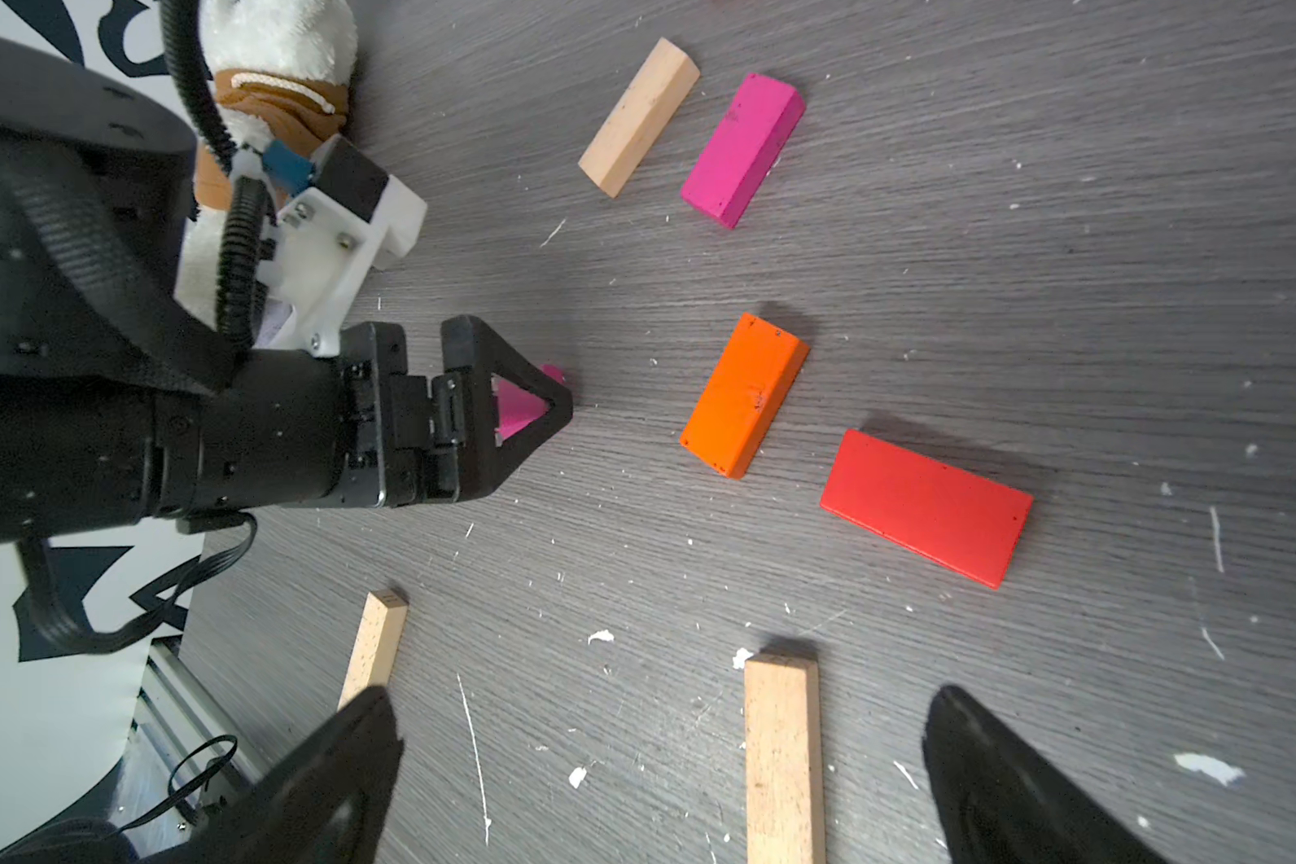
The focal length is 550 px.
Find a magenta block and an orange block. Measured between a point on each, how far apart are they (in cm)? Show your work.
Magenta block: at (745, 145), depth ~ 24.4 cm
Orange block: at (750, 379), depth ~ 22.5 cm
Offset across the image ~ 9.8 cm
Depth offset = 24.4 - 22.5 = 1.9 cm
Distance = sqrt(offset across the image**2 + depth offset**2) = sqrt(9.8**2 + 1.9**2) = 10.0 cm
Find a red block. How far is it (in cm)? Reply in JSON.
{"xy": [952, 515], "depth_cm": 17.6}
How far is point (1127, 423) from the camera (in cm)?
16.7
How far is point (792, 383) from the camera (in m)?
0.23
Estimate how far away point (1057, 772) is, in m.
0.07
